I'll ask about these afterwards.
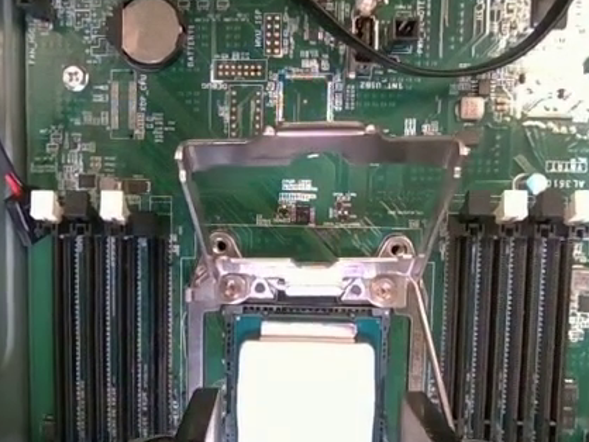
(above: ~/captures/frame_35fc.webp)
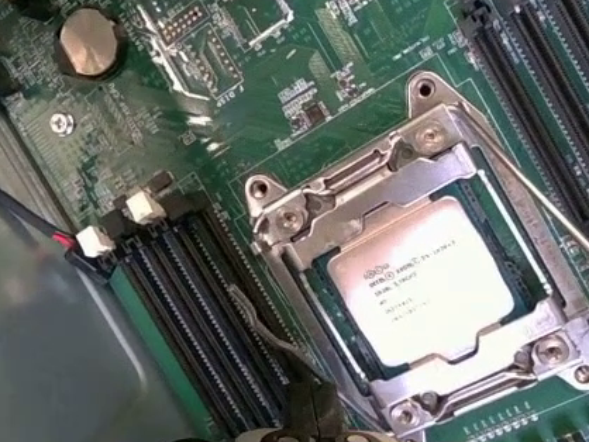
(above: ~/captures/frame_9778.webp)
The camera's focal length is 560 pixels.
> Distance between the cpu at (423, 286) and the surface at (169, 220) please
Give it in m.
0.077
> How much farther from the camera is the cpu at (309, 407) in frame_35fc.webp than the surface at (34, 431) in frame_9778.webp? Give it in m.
0.039
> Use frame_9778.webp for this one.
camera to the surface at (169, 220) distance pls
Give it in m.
0.167
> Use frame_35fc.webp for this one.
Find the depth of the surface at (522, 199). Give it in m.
0.160
